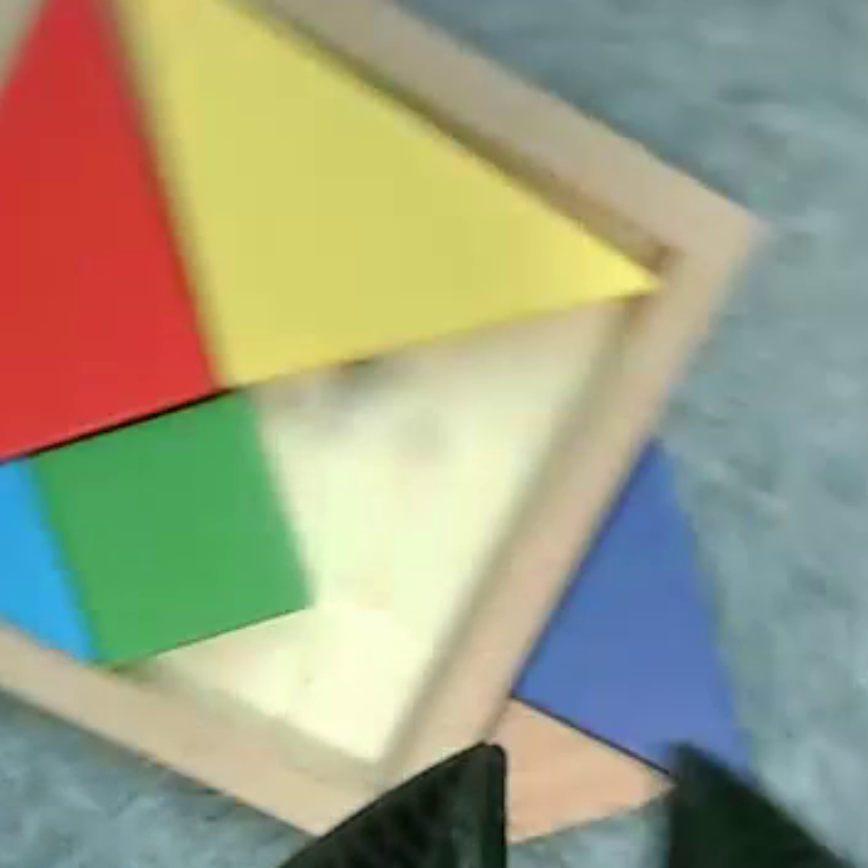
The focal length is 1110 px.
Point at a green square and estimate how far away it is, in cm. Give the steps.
Position in the image: (165, 510)
Endpoints: (138, 424), (205, 638)
Span in pixels = sqrt((205 - 138)**2 + (638 - 424)**2) = 224 px
Actual span ~ 3.5 cm
Distance from the camera = focal length * actual span / span in pixels = 1110 * 3.5 / 224 = 17.3 cm
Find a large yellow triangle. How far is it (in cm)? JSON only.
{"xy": [345, 232], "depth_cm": 16.9}
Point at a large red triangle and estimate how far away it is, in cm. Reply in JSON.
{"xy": [45, 323], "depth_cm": 16.9}
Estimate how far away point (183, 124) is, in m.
0.17
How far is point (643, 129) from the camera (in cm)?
17.9
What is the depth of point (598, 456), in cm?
17.7
